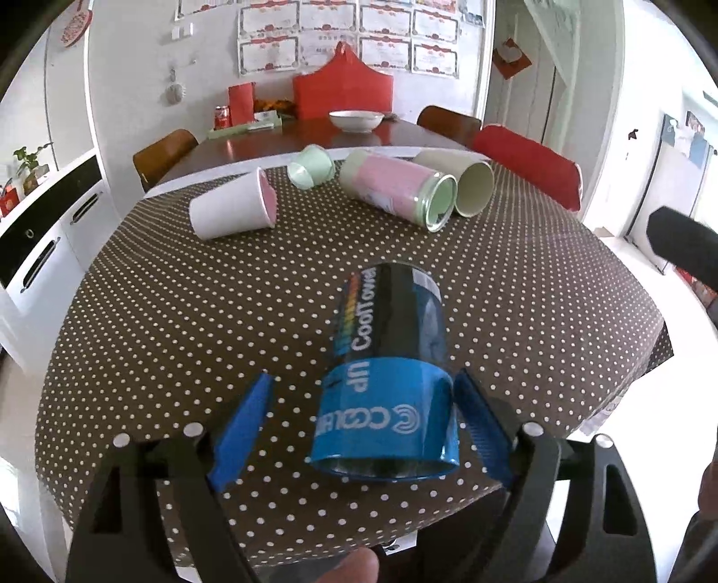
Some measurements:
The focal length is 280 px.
<question>Nearer to camera: the surface at <172, 323>, or the surface at <413, 470>?</question>
<answer>the surface at <413, 470></answer>
<question>Of the two, the surface at <428, 278> and the surface at <324, 262>, which one is farther back?</question>
<answer>the surface at <324, 262></answer>
<question>The surface at <280, 71> or the surface at <308, 258>: which one is nearer the camera?</question>
<answer>the surface at <308, 258></answer>
<question>Let me know the depth of the surface at <399, 71>. I need it in centimeters.</question>
<answer>about 101.9 centimetres</answer>
<question>Please compute the straight-line distance between the surface at <413, 470> and the surface at <308, 258>. I need it in centimeters.</question>
<answer>about 21.1 centimetres</answer>
<question>How far is the surface at <172, 323> to the surface at <428, 278>? I need it in centimeters.</question>
<answer>about 21.1 centimetres</answer>
